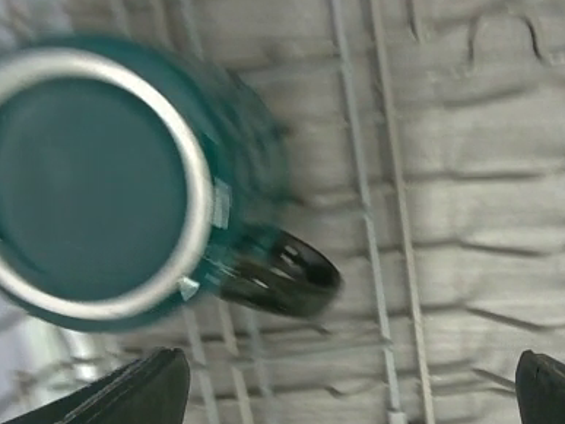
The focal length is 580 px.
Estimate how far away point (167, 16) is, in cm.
22.2
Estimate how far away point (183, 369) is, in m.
0.148
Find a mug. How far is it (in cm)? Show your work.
Position in the image: (114, 170)
Edge pixels: (128, 40), (147, 323)
Apparent size = √((147 - 128)² + (323 - 40)²) = 284 px
Actual size ≈ 7.4 cm
Depth = focal length · actual size / apparent size = 580 · 7.4 / 284 = 15.1 cm
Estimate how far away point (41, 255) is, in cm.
15.5
